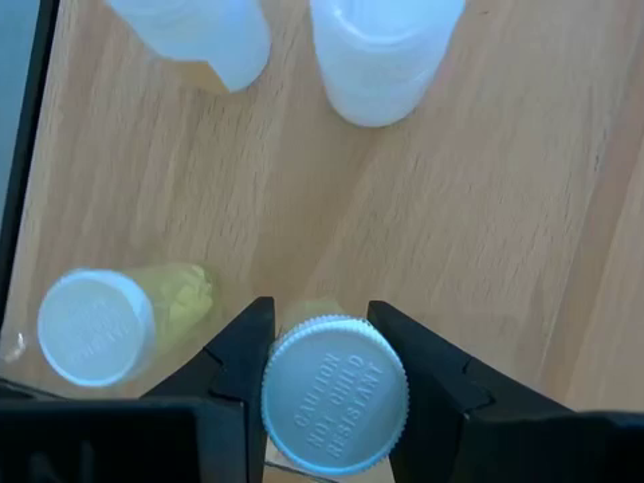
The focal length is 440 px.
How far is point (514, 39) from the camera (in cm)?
13.6
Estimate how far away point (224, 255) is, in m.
0.153
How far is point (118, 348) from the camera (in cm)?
9.7
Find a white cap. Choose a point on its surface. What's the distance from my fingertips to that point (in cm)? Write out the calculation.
Where the fingertips would meet: at (327, 321), depth: about 11.0 cm
White cap: at (97, 315), depth: about 9.7 cm
Ahead = object depth - fingertip depth = 9.7 - 11.0 = -1.3 cm
Right of the fingertips: about -5.3 cm
Down from the fingertips: about -0.3 cm
Straight-line distance = sqrt(ahead^2 + right^2 + down^2) = sqrt((-1.3)^2 + (-5.3)^2 + (-0.3)^2) = 5.5 cm
